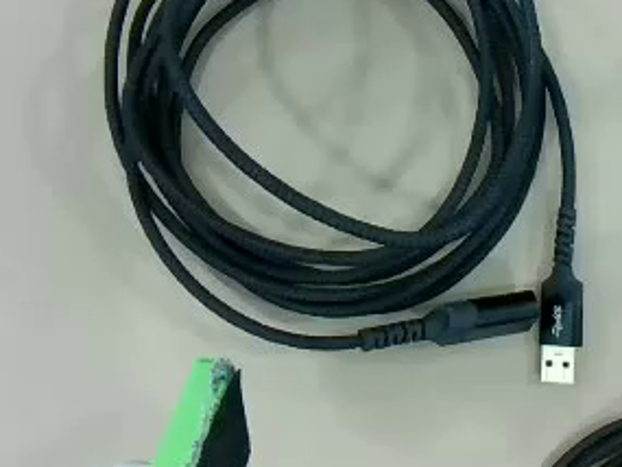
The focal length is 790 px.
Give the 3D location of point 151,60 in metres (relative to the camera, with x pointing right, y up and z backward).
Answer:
(-0.052, 0.054, -0.244)

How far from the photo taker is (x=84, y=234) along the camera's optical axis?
25.3 centimetres

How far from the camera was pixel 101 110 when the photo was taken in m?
0.25

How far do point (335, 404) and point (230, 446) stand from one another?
0.411 feet

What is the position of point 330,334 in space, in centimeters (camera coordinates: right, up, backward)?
(0.6, -3.3, -25.3)

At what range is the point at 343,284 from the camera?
0.24 metres

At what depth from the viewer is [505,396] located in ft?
0.83

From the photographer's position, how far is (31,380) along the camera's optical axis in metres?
0.25

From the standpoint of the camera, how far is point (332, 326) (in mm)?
252

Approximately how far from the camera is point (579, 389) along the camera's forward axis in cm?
25.3

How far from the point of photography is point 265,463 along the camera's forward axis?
0.821ft

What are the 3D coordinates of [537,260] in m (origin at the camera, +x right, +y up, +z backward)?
(0.075, -0.010, -0.254)

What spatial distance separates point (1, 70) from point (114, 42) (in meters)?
0.05

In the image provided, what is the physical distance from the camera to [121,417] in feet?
0.82

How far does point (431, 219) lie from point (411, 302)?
1.11 inches

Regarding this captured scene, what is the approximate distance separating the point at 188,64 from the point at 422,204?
0.09 metres

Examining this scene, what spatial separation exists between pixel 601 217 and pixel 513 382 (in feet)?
0.21

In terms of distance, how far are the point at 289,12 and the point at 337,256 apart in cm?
8.3
